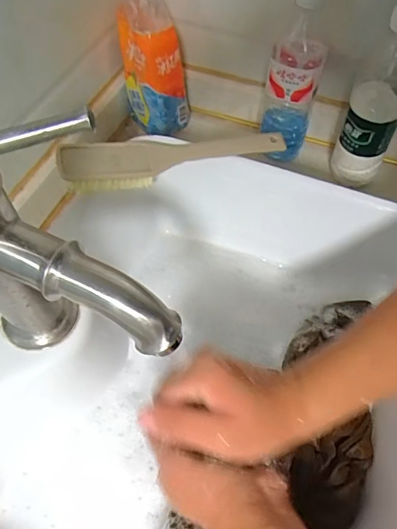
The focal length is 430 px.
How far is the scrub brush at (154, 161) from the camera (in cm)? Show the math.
Edge pixels: (58, 167), (284, 150)
Real span parallel to the image plane: about 23.1 cm
Apparent span = sqrt((284 - 58)^2 + (167 - 150)^2) = 227 px
Distance = focal length * real span / apparent span = 430 * 23.1 / 227 = 43.8 cm
